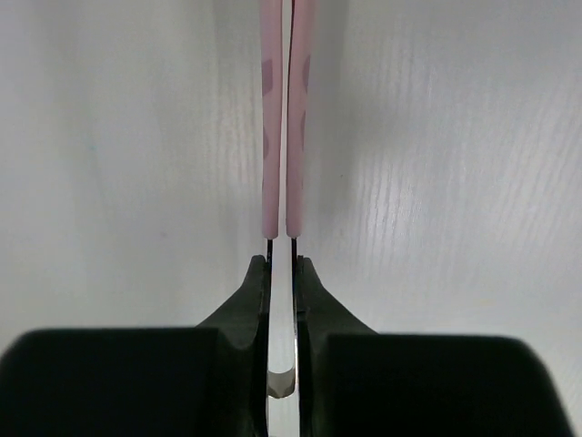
does the point at [81, 70] sit closer to the lens than the point at [532, 307] does
Return a boolean.
True
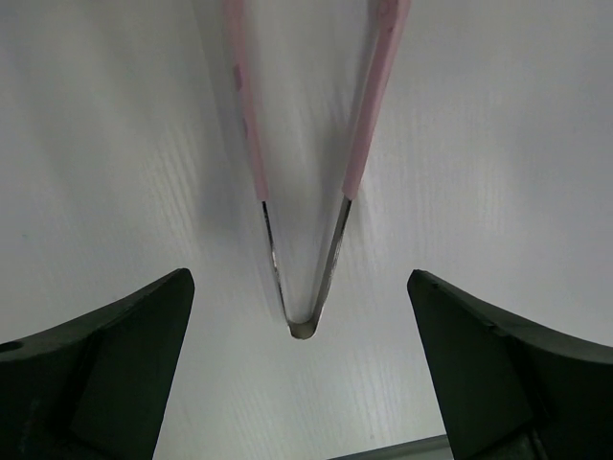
does the point at [573, 264] sit closer to the lens than the point at [368, 23] does
Return a boolean.
False
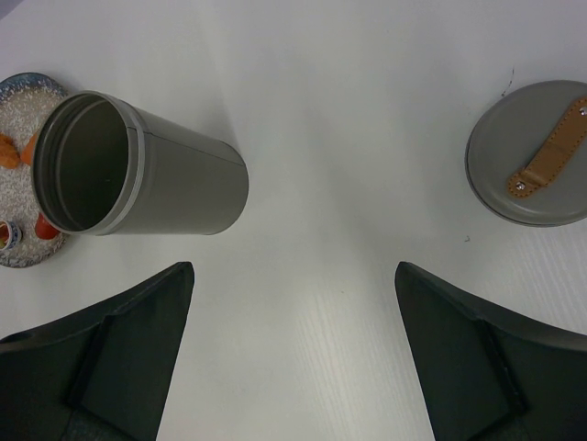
does the point at [416, 402] sit closer to the lens than the point at [240, 360] does
Return a boolean.
True
